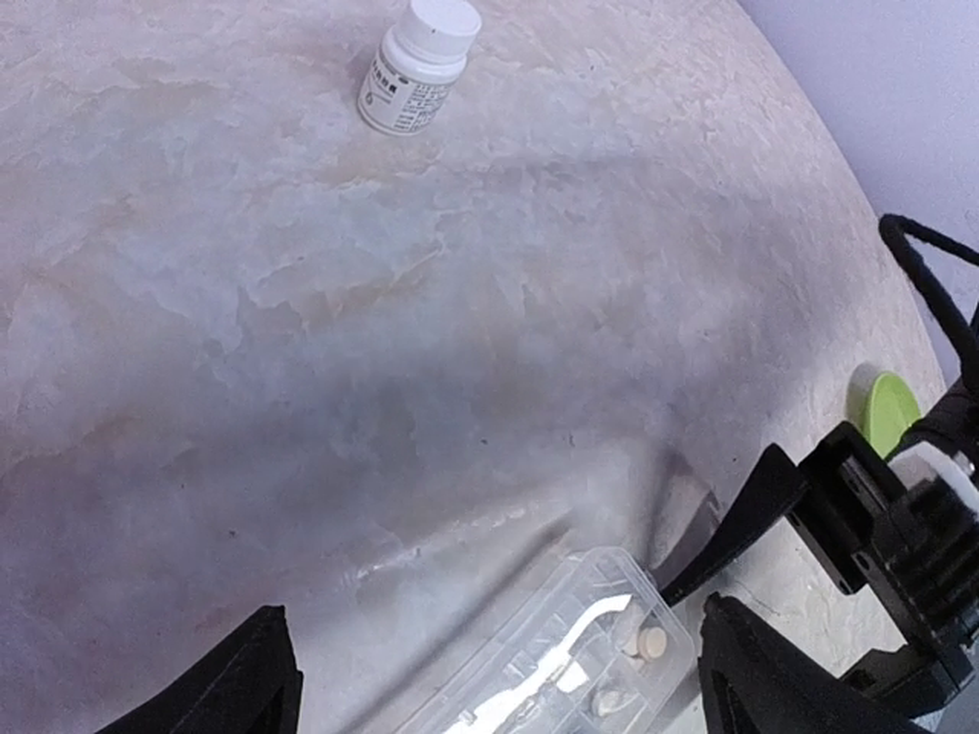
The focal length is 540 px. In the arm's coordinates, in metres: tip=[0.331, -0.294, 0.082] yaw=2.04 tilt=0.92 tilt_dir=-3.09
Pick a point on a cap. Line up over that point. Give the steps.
Cap: at (436, 31)
Going straight down, the gripper lands at: (388, 607)
Error right in the image ≈ -0.012 m (measured in the arm's xy plane; from this camera angle, the point appears right of the landing spot)
Error up in the image ≈ 0.180 m
Image right, in the arm's axes = (cos(yaw), sin(yaw)) = (cos(2.04), sin(2.04)) = (-0.452, 0.892)
Image up, in the arm's axes = (-sin(yaw), cos(yaw)) = (-0.892, -0.452)
Move = error right × image right + error up × image up = -0.012 × (-0.452, 0.892) + 0.180 × (-0.892, -0.452) = (-0.155, -0.092) m
New position = tip + move = (0.331, -0.294) + (-0.155, -0.092) = (0.176, -0.386) m
Distance to move = √((-0.155)² + (-0.092)²) = 0.180 m
Lined up to begin with (within 0.02 m)? 0.180 ≥ 0.02, so no
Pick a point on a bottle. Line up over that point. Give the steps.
Bottle: at (419, 61)
Going straight down, the gripper lands at: (388, 607)
Error right in the image ≈ -0.012 m (measured in the arm's xy plane; from this camera angle, the point appears right of the landing spot)
Error up in the image ≈ 0.180 m
Image right, in the arm's axes = (cos(yaw), sin(yaw)) = (cos(2.04), sin(2.04)) = (-0.452, 0.892)
Image up, in the arm's axes = (-sin(yaw), cos(yaw)) = (-0.892, -0.452)
Move = error right × image right + error up × image up = -0.012 × (-0.452, 0.892) + 0.180 × (-0.892, -0.452) = (-0.155, -0.092) m
New position = tip + move = (0.331, -0.294) + (-0.155, -0.092) = (0.176, -0.386) m
Distance to move = √((-0.155)² + (-0.092)²) = 0.180 m
Lined up to begin with (within 0.02 m)? 0.180 ≥ 0.02, so no
